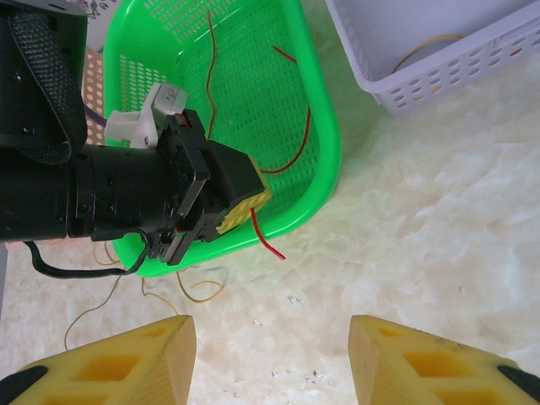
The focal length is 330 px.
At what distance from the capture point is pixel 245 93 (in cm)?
41.9

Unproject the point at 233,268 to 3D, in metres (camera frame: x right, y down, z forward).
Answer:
(-0.043, 0.073, 0.386)

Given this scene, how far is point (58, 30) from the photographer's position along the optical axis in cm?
13.3

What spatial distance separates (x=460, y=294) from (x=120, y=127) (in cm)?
30.4

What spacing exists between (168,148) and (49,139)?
0.237 feet

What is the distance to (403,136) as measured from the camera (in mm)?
313

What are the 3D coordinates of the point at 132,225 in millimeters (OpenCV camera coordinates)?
(-83, 12, 198)

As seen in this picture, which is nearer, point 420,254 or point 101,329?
point 420,254

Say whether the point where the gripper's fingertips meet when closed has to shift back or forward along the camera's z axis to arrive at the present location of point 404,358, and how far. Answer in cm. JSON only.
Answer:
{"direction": "back", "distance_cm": 2.4}

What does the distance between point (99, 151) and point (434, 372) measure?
0.627 ft

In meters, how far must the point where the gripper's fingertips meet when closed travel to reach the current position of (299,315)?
0.25

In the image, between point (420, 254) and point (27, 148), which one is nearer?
point (27, 148)

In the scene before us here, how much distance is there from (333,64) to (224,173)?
0.720ft

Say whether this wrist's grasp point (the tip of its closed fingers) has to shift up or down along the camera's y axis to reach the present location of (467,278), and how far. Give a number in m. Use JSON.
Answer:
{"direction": "down", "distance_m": 0.023}

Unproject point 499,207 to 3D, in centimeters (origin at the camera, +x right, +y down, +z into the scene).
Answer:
(18.4, 0.2, 26.3)

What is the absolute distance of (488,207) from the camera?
0.27 metres

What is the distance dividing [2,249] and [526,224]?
0.93m

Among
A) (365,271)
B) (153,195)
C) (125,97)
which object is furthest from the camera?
(125,97)

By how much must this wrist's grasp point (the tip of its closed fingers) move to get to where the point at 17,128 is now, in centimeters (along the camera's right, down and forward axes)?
(-10.8, -6.8, 4.6)

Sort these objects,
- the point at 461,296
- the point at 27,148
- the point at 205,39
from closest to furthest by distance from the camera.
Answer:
the point at 27,148 < the point at 461,296 < the point at 205,39

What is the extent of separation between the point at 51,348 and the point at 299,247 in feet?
1.59

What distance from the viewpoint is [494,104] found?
0.913ft

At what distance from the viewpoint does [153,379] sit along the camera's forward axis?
0.07 meters

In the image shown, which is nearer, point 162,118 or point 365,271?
point 162,118

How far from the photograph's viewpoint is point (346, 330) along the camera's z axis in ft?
1.01

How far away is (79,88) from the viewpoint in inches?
5.97

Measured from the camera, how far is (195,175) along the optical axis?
0.19m
